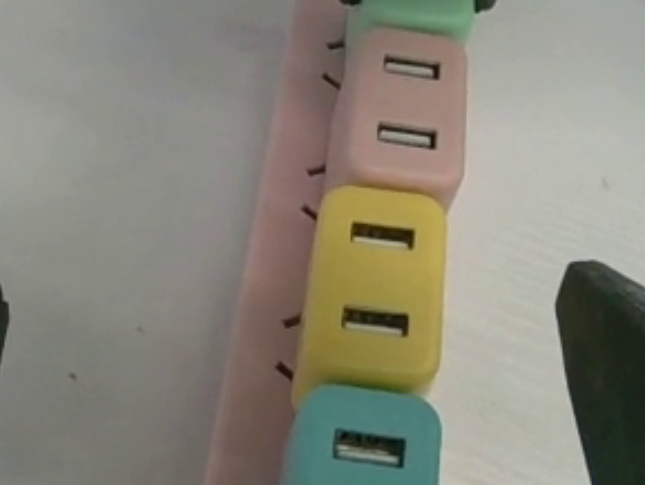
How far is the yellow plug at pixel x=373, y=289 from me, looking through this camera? 0.182 meters
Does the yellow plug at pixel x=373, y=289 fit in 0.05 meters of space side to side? yes
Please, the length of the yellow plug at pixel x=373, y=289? 0.039 meters
